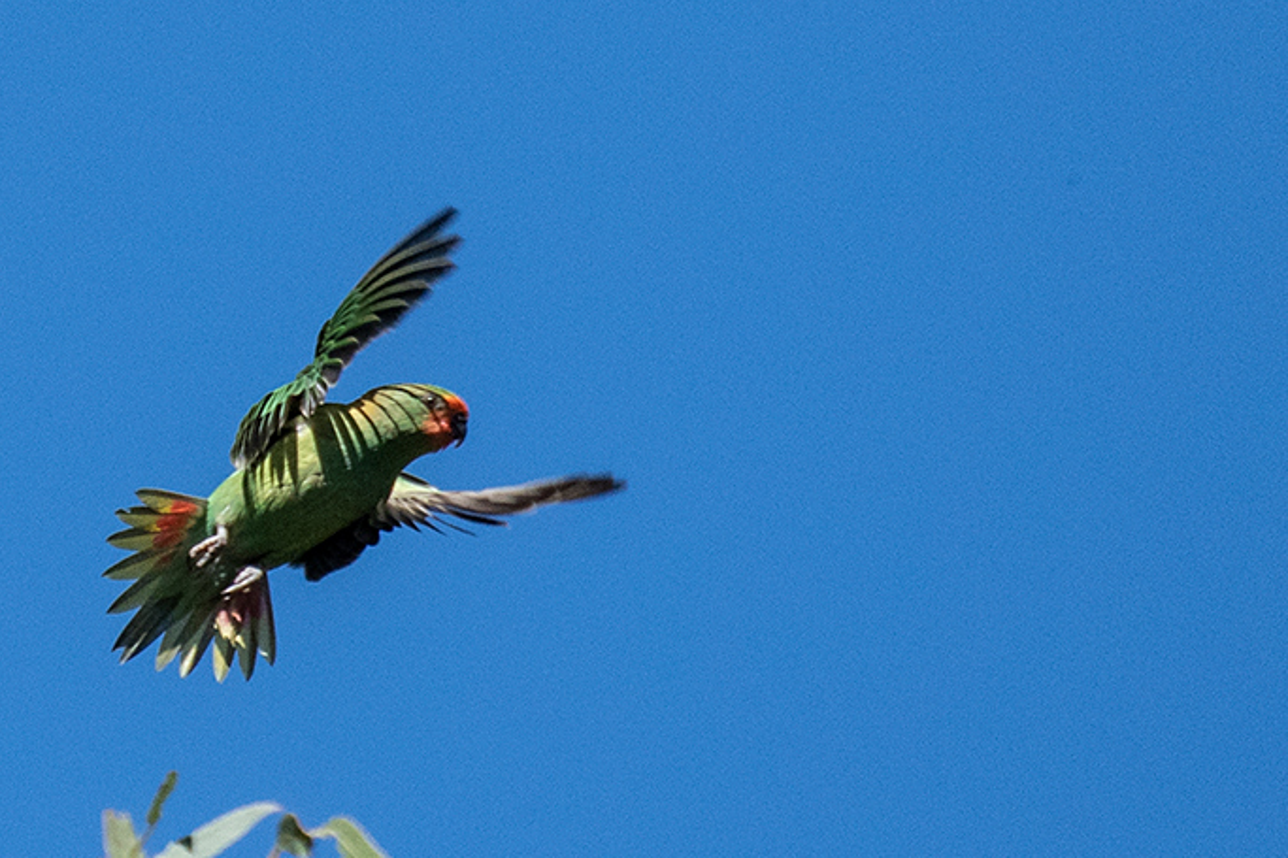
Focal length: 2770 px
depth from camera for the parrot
90.3 centimeters.
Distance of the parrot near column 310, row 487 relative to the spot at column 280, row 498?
1.1 centimeters.
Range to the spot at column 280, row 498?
90.6 centimeters.
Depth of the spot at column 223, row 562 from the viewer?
92.6 centimeters.
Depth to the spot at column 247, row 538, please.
91.8 centimeters.
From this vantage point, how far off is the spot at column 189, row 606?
93.4 centimeters.
